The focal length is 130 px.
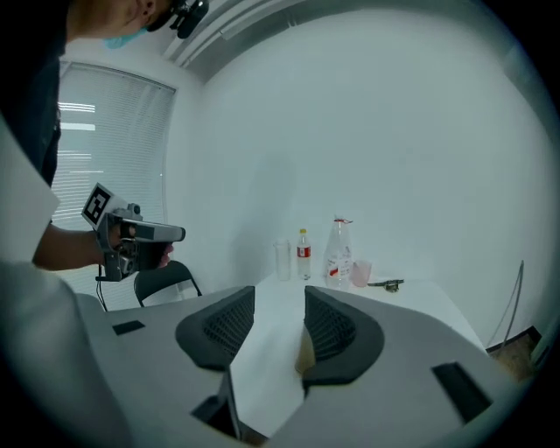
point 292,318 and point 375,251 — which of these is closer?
point 292,318

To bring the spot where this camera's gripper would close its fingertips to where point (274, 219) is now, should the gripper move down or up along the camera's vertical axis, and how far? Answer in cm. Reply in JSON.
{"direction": "up", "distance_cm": 6.5}

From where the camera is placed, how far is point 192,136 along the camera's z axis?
848 millimetres

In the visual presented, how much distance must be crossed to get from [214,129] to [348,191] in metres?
0.95

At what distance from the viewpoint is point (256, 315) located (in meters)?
0.40

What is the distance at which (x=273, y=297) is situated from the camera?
19.60 inches

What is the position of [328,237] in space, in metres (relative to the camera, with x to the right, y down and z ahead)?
(0.228, 0.076, 0.596)

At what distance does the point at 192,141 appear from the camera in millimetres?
852

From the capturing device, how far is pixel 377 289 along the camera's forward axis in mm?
445

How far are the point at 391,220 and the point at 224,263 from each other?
3.148 feet

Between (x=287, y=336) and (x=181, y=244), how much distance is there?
3.594 feet

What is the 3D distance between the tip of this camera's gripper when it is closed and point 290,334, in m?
0.35

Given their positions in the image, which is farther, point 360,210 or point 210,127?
point 210,127

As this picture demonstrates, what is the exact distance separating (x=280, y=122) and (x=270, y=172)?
0.29 metres

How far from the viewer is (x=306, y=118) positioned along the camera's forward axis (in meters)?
0.56

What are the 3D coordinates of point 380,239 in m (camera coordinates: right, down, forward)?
(0.429, 0.076, 0.484)

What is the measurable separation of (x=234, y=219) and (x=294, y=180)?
41.3cm

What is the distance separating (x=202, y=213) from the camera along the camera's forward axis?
2.864 ft

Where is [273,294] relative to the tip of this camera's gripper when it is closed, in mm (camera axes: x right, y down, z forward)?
(-21, 255, 409)

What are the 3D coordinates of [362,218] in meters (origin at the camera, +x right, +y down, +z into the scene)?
(0.354, -0.014, 0.513)

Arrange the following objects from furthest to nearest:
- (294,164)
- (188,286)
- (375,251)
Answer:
(188,286)
(294,164)
(375,251)

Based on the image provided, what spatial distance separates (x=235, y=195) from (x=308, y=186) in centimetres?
41.7

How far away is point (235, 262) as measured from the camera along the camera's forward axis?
786 mm

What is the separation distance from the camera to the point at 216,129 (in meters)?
0.76

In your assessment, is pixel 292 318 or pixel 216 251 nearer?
pixel 292 318

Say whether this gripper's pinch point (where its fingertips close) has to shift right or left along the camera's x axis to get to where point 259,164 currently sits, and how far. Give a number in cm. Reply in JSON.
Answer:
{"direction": "left", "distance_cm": 10.5}

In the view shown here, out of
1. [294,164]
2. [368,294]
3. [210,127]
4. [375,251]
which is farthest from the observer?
[210,127]
